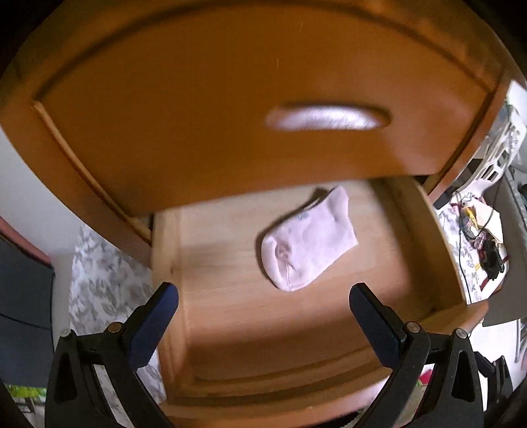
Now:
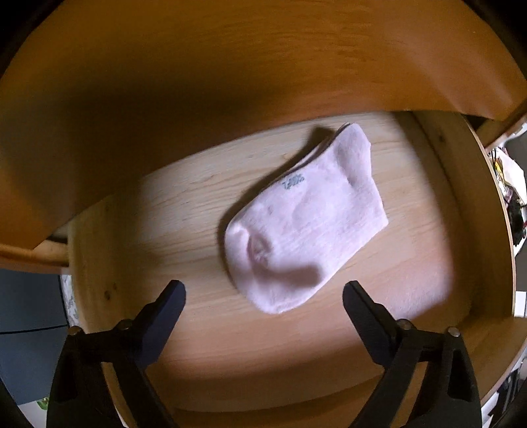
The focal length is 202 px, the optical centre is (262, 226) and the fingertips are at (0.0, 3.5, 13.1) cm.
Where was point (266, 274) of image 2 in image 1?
[285, 266]
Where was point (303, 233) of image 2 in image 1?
[307, 244]
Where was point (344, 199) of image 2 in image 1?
[331, 227]
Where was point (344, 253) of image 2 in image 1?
[331, 257]
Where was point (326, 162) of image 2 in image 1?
[322, 207]
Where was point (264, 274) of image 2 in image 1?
[284, 266]
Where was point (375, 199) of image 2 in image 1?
[349, 229]
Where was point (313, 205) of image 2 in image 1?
[313, 229]
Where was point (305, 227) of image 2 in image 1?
[309, 240]
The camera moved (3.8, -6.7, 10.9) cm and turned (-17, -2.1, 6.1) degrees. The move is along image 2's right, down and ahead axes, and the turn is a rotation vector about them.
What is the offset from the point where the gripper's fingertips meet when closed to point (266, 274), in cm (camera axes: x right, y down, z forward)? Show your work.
Match in image 1: (285, 266)
Lens distortion: small
Without the rotation = (285, 266) rotated by (17, 2.1, -6.1) degrees = (293, 203)
Parallax in y = 203 - 274 = -71 px
Pixels from centre = 203 - 226 = -23 px
Depth = (focal length × move down - pixels from centre × move ahead) / parallax = (202 × (-6.7) - (-23) × 10.9) / (-71) = (-1353.4 - (-250.7)) / (-71) = -1102.7 / (-71) = 15.5 cm
Right of the camera = (x - centre x) × depth / focal length = (266 - 262) × 15.5 / 202 = 0.3 cm
Down from the camera = (y - centre y) × depth / focal length = (274 - 226) × 15.5 / 202 = 3.7 cm
From the fingertips = (right, down, depth) - fingertips = (0.3, 3.7, 15.5) - (0.0, 3.5, 13.1) = (0.3, 0.2, 2.4) cm
Would closing now pinch that exact spot? no
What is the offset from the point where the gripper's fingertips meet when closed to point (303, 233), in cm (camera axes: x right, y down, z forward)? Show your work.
Match in image 1: (307, 244)
Lens distortion: small
Without the rotation = (307, 244) rotated by (17, 2.1, -6.1) degrees = (314, 178)
Parallax in y = 178 - 233 = -55 px
Pixels from centre = 178 - 226 = -48 px
Depth = (focal length × move down - pixels from centre × move ahead) / parallax = (202 × (-6.7) - (-48) × 10.9) / (-55) = (-1353.4 - (-523.2)) / (-55) = -830.2 / (-55) = 15.1 cm
Right of the camera = (x - centre x) × depth / focal length = (303 - 262) × 15.1 / 202 = 3.1 cm
Down from the camera = (y - centre y) × depth / focal length = (233 - 226) × 15.1 / 202 = 0.5 cm
From the fingertips = (right, down, depth) - fingertips = (3.1, 0.5, 15.1) - (0.0, 3.5, 13.1) = (3.1, -3.0, 2.0) cm
Would closing now pinch that exact spot? no
